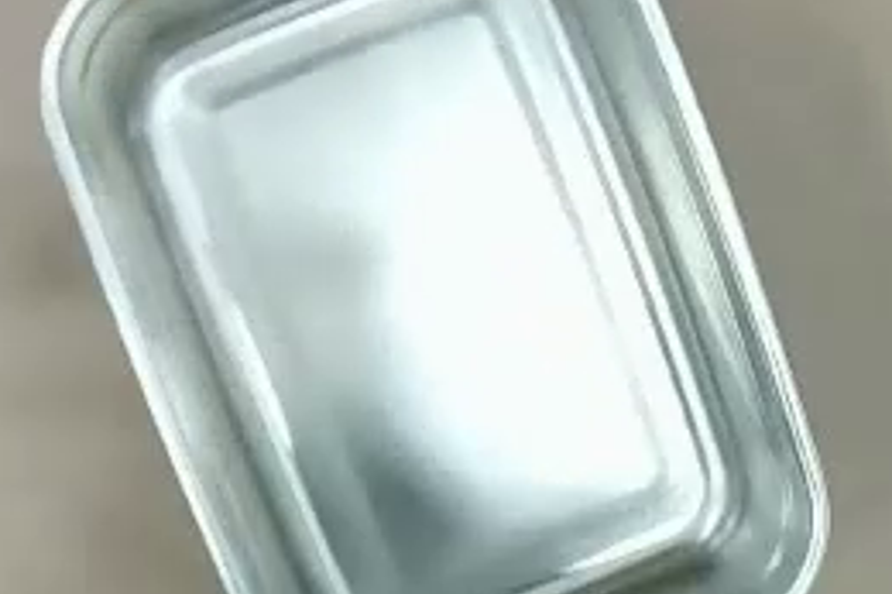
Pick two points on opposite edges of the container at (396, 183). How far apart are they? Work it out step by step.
Physical size ~ 12.7 cm
Edge pixels: (152, 407), (724, 193)
Apparent size = sqrt((724 - 152)**2 + (407 - 193)**2) = 611 px
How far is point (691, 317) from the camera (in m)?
0.299
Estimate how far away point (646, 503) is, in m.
0.315
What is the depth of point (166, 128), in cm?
29.3
